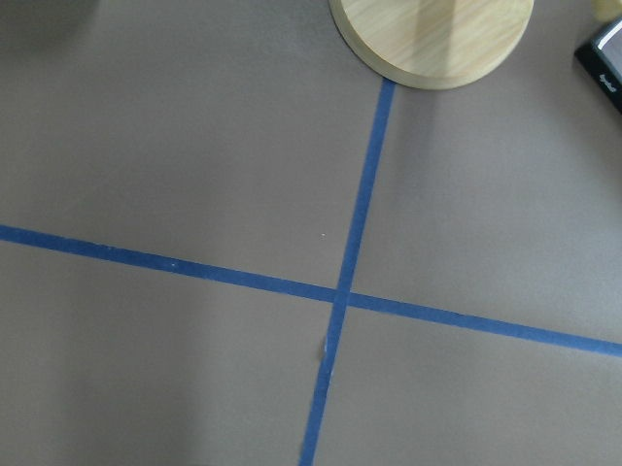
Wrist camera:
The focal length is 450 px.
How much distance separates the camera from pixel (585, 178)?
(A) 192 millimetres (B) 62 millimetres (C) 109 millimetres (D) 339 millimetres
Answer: (D) 339 millimetres
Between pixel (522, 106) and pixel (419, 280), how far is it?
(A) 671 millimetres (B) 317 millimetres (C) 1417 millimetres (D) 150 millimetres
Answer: (D) 150 millimetres
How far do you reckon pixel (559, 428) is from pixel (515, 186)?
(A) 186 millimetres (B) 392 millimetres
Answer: (A) 186 millimetres
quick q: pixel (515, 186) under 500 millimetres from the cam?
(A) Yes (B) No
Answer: (A) Yes
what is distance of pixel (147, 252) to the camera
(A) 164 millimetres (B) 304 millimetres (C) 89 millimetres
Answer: (B) 304 millimetres
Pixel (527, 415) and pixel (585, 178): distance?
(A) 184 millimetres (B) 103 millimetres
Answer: (A) 184 millimetres
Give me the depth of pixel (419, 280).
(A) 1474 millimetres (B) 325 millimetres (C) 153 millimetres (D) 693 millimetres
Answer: (B) 325 millimetres
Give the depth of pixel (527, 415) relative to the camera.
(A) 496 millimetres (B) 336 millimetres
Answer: (B) 336 millimetres
